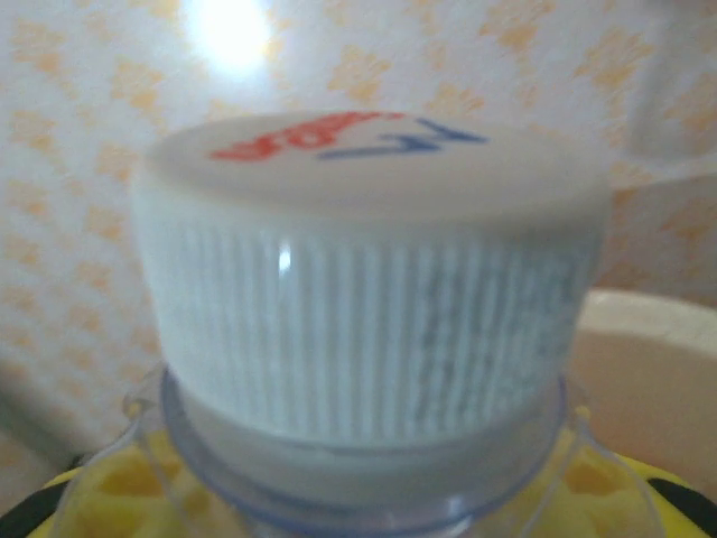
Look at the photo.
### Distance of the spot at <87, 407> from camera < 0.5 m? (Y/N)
N

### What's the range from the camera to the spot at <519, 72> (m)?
0.391 m

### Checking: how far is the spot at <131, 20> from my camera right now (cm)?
39.8 cm

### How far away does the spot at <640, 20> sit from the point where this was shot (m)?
0.359 m

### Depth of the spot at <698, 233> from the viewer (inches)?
18.1 in

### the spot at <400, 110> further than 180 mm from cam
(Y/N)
Y

